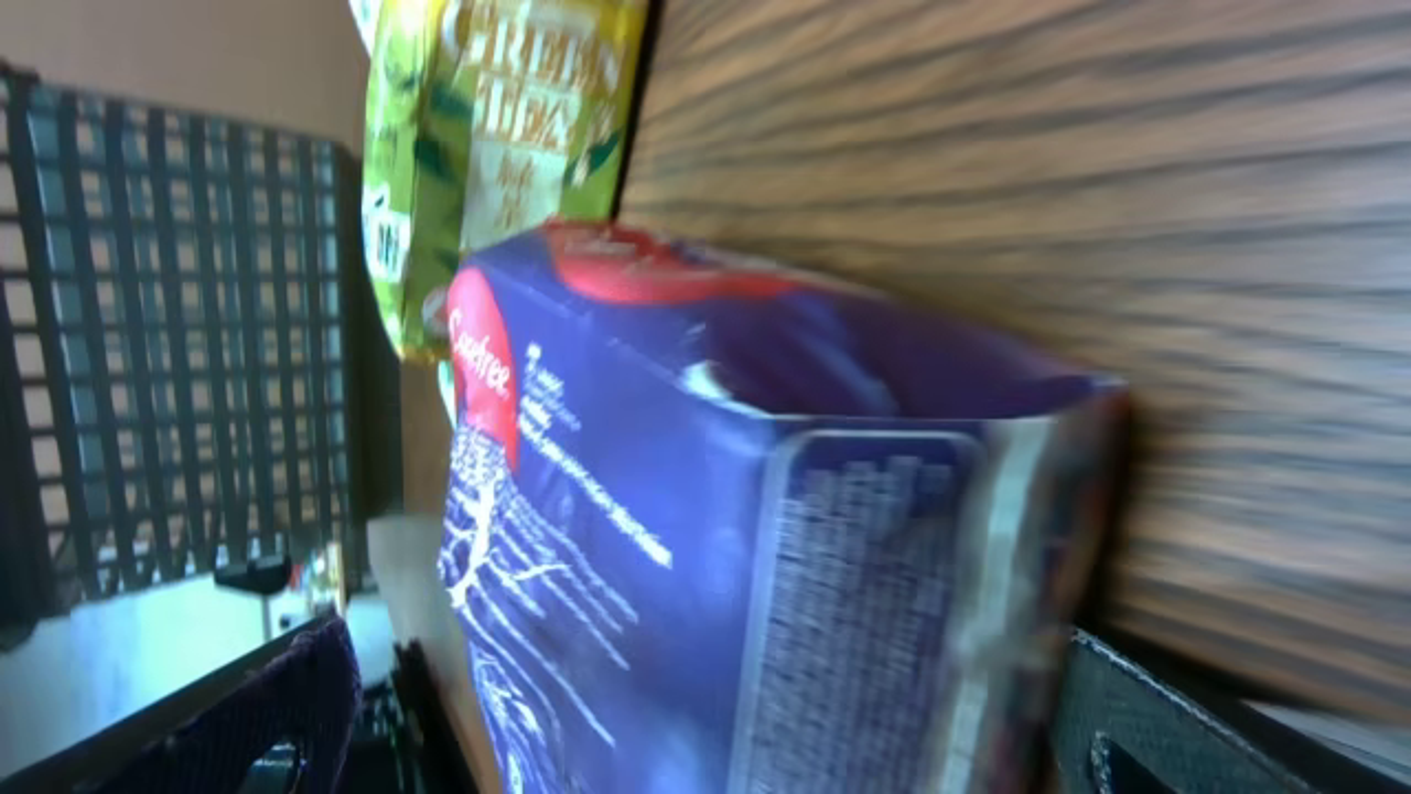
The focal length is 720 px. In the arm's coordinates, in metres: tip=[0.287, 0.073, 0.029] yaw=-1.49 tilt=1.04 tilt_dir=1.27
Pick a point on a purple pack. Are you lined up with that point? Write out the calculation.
Purple pack: pixel (777, 499)
Going straight down, the gripper lands at: (697, 656)
Error right in the image ≈ 0.025 m
Error up in the image ≈ 0.028 m
Image right, in the arm's axes = (cos(yaw), sin(yaw)) = (cos(-1.49), sin(-1.49)) = (0.081, -0.997)
Image up, in the arm's axes = (-sin(yaw), cos(yaw)) = (0.997, 0.081)
Move = error right × image right + error up × image up = 0.025 × (0.081, -0.997) + 0.028 × (0.997, 0.081) = (0.030, -0.023) m
New position = tip + move = (0.287, 0.073) + (0.030, -0.023) = (0.317, 0.050) m
Distance to move = √(0.030² + (-0.023)²) = 0.038 m
Lined up (within 0.02 m)? 0.038 ≥ 0.02, so no
